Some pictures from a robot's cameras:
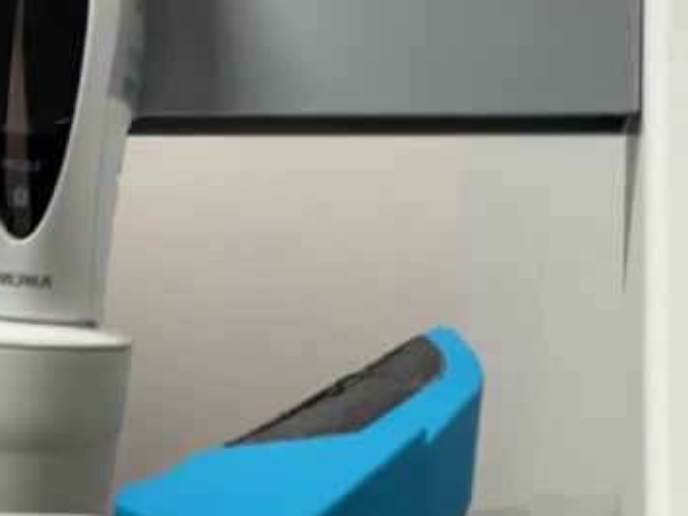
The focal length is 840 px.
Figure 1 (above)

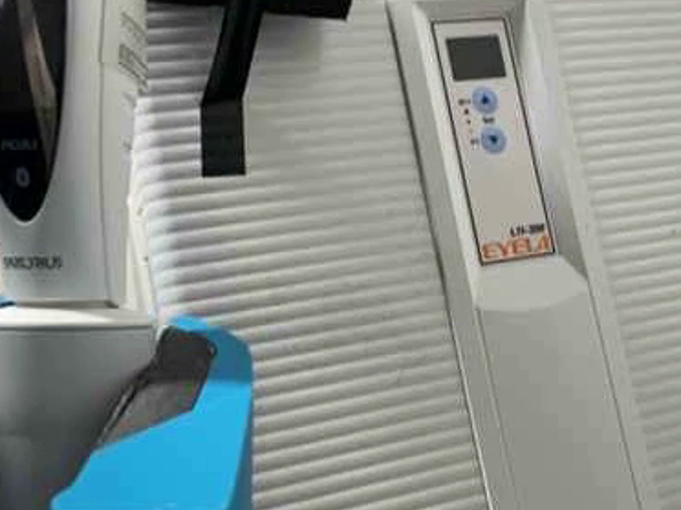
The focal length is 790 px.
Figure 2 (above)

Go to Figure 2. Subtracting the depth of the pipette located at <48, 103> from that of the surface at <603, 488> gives 25.0 cm.
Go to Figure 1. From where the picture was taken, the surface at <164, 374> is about 90.1 cm away.
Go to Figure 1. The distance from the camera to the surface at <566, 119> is 17.7 cm.
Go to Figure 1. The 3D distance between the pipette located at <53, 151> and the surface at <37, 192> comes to 0.9 cm.
